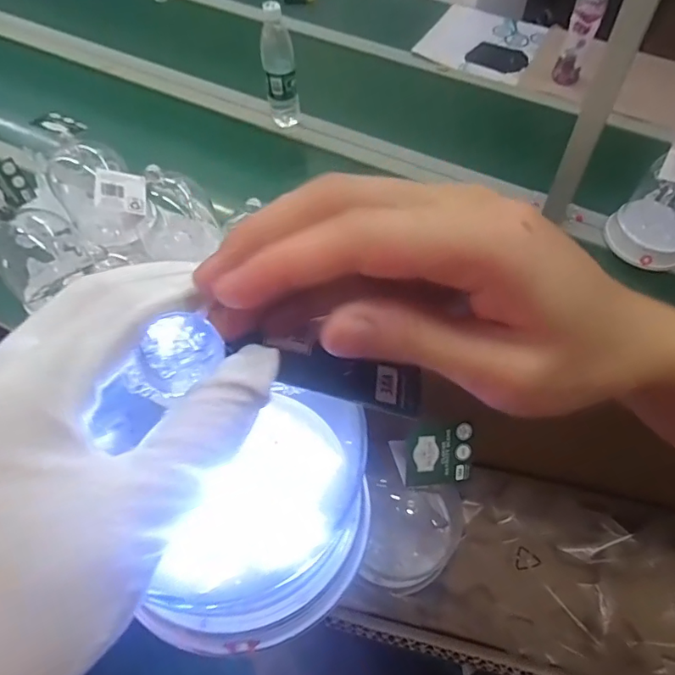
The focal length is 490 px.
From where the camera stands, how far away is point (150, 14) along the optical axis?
1551 millimetres

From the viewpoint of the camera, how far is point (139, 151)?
1407 mm

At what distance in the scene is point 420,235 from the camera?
0.135m

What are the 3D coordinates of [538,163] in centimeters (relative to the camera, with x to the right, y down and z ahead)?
(50.2, -42.3, 120.3)

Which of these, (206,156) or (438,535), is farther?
(206,156)

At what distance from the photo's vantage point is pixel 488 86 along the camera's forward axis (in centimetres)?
119.4

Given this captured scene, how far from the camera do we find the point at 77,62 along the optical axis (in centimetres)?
132.5

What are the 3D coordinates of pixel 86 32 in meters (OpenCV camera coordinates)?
(-0.768, -0.944, 1.692)

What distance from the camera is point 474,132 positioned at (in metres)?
1.297

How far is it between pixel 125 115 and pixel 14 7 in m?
0.847

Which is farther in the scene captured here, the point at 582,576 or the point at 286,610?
the point at 582,576

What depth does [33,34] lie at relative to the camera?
4.565 feet

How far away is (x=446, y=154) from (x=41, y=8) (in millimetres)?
1404

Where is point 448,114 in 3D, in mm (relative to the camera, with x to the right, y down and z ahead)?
(300, -581, 1318)

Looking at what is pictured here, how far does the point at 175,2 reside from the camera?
1.501 metres

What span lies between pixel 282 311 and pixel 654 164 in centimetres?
88.7

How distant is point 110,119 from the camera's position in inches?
54.09

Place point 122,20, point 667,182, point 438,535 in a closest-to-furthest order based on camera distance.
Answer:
point 438,535 → point 667,182 → point 122,20

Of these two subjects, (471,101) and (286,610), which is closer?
(286,610)

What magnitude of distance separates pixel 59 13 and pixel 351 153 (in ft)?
4.125

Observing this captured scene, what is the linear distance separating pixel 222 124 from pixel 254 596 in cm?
123.1

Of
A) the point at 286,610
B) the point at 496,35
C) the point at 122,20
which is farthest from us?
the point at 122,20

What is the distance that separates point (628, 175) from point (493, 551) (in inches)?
27.47
